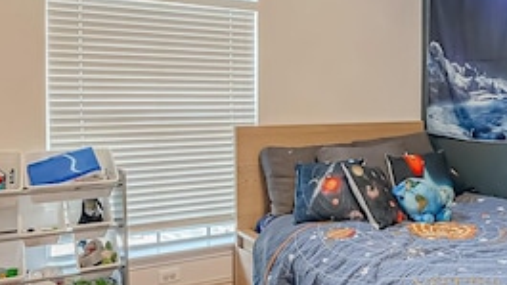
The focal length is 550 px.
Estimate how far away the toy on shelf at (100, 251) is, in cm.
289.8
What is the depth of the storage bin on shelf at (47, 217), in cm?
288.1
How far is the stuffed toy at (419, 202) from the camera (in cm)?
319.7
